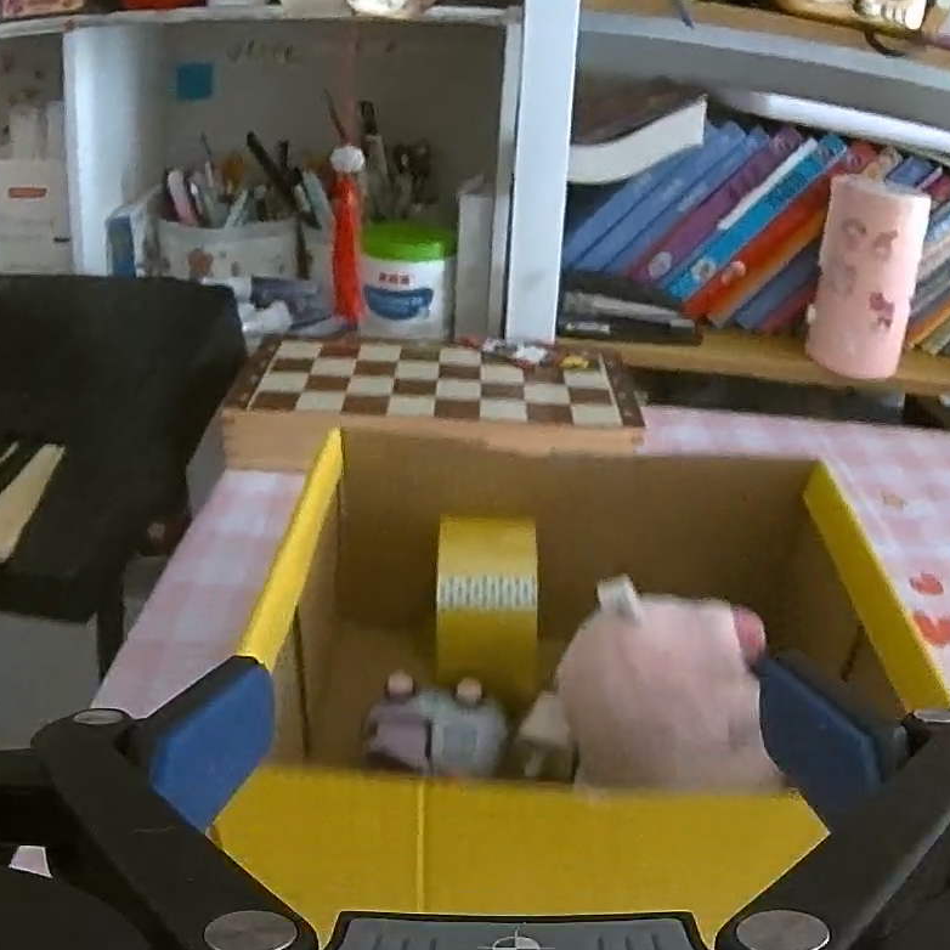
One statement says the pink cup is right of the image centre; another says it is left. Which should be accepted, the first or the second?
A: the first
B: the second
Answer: A
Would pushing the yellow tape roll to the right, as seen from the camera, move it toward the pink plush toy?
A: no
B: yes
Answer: B
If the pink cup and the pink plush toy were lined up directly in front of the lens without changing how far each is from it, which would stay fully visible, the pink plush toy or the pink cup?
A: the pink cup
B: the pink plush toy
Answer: B
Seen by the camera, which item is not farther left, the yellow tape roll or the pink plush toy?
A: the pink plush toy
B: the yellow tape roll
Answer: A
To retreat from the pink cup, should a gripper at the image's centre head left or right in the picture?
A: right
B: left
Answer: B
